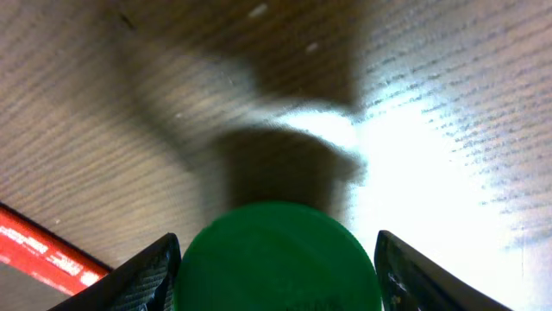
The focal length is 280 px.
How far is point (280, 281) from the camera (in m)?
0.08
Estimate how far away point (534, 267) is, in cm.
13.0
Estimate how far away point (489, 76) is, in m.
0.08
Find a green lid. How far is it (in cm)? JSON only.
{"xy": [274, 259], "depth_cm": 8.5}
